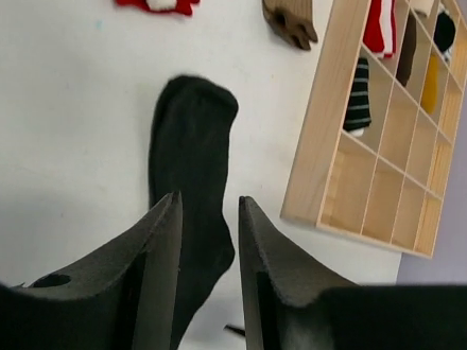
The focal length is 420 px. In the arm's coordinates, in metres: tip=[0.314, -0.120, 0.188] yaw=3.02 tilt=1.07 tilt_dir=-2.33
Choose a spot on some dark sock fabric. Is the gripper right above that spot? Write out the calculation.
Dark sock fabric: pixel (195, 114)
Going straight down, the gripper lands at: (15, 159)
Error right in the image ≈ 0.149 m
Error up in the image ≈ 0.030 m
Image right, in the arm's axes = (cos(yaw), sin(yaw)) = (cos(3.02), sin(3.02)) = (-0.993, 0.121)
Image up, in the arm's axes = (-sin(yaw), cos(yaw)) = (-0.121, -0.993)
Move = error right * image right + error up * image up = 0.149 * (-0.993, 0.121) + 0.030 * (-0.121, -0.993) = (-0.152, -0.012) m
Goal = tip + move = (0.314, -0.120) + (-0.152, -0.012) = (0.162, -0.132) m
Distance to move = sqrt((-0.152)^2 + (-0.012)^2) = 0.152 m
Lined up (within 0.02 m)? 0.152 >= 0.02, so no
